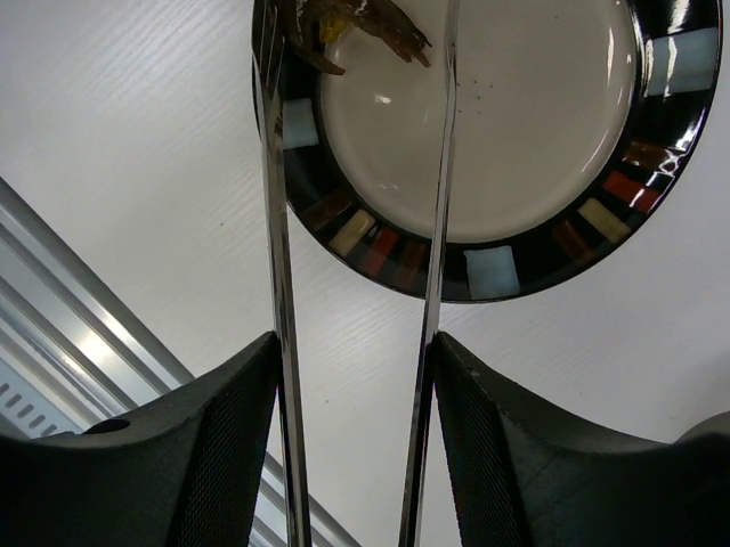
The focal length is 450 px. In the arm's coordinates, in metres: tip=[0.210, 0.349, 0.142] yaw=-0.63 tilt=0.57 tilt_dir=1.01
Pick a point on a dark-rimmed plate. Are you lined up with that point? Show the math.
Dark-rimmed plate: pixel (378, 245)
Spot straight below the gripper: (363, 257)
Error right in the image ~ 0.008 m
Error up in the image ~ 0.006 m
Image right, in the arm's axes = (cos(yaw), sin(yaw)) = (cos(-0.63), sin(-0.63)) = (0.808, -0.589)
Image up, in the arm's axes = (-sin(yaw), cos(yaw)) = (0.589, 0.808)
Move = error right * image right + error up * image up = 0.008 * (0.808, -0.589) + 0.006 * (0.589, 0.808) = (0.010, 0.000) m
Goal = tip + move = (0.210, 0.349) + (0.010, 0.000) = (0.220, 0.349) m
Distance to move = sqrt(0.010**2 + 0.000**2) = 0.010 m
Lined up (within 0.02 m)? 0.010 < 0.02, so yes
